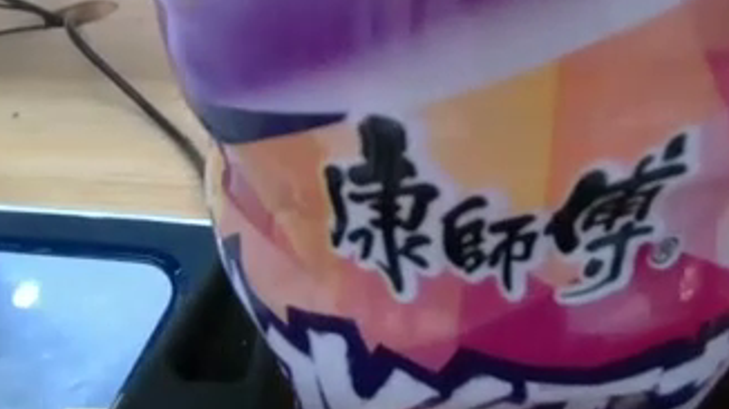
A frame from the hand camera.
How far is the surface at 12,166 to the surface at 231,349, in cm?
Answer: roughly 31.4 cm
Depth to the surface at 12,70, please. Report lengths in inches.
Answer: roughly 17.9 in
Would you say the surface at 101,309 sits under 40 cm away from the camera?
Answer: yes
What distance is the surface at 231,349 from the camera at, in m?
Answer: roughly 0.090 m
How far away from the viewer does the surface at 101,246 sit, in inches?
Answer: roughly 7.1 in
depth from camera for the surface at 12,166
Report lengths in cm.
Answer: roughly 36.3 cm
